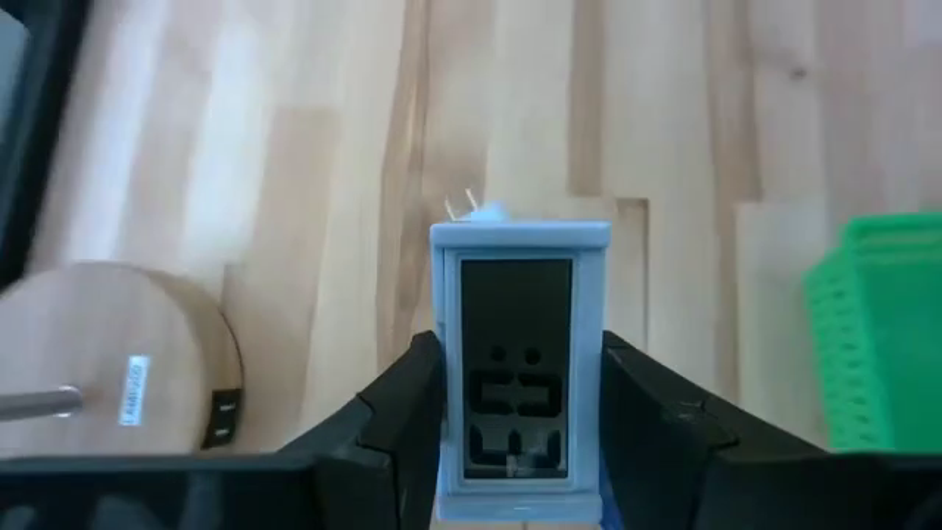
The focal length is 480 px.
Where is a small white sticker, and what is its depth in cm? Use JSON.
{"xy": [133, 389], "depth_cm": 22.7}
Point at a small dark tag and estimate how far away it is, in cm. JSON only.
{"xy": [222, 417], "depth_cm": 23.6}
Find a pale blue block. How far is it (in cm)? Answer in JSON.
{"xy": [518, 374], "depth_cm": 9.5}
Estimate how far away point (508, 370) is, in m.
0.095
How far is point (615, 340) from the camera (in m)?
0.099
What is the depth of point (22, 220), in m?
0.280
